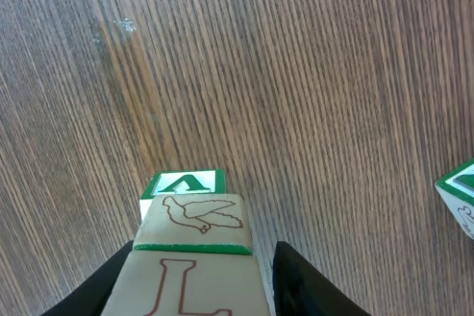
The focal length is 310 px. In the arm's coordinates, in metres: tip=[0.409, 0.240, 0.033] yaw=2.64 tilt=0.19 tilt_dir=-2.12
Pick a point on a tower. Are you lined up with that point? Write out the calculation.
Tower: pixel (193, 257)
Where the gripper would land: (207, 198)
Gap right in the image ≈ -0.004 m
Gap up in the image ≈ 0.011 m (measured parallel to the ground, though from here the point appears below the landing spot)
Image right, in the arm's axes = (cos(yaw), sin(yaw)) = (cos(2.64), sin(2.64)) = (-0.877, 0.481)
Image up, in the arm's axes = (-sin(yaw), cos(yaw)) = (-0.481, -0.877)
Move = gap right × image right + gap up × image up = -0.004 × (-0.877, 0.481) + 0.011 × (-0.481, -0.877) = (-0.002, -0.012) m
Target = tip + move = (0.409, 0.240) + (-0.002, -0.012) = (0.407, 0.228) m
Distance to move = √((-0.002)² + (-0.012)²) = 0.012 m
Lined up (within 0.02 m)? 0.012 < 0.02, so yes
